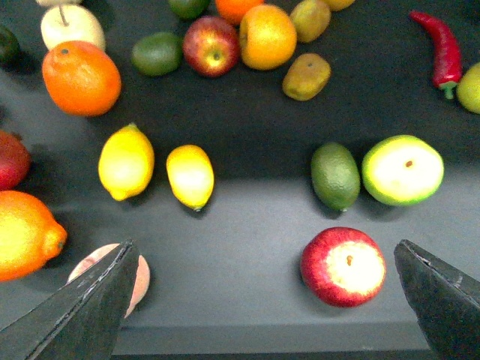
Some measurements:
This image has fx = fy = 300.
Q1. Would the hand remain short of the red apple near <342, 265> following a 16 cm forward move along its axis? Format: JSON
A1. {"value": false}

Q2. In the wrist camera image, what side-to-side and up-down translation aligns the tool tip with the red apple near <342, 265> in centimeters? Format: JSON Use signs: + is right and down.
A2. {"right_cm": 8.7, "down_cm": 13.6}

